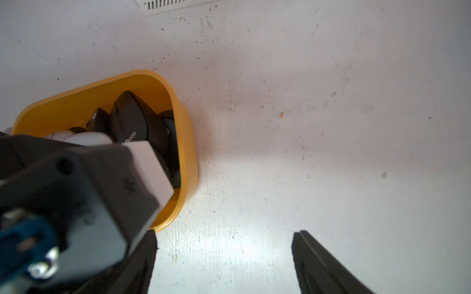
I'm teleoperating. How do I nudge the gripper in its own frame to get to the larger black mouse at column 136, row 124 (mm)?

left: 105 millimetres, up: 26 millimetres, forward: 114 millimetres

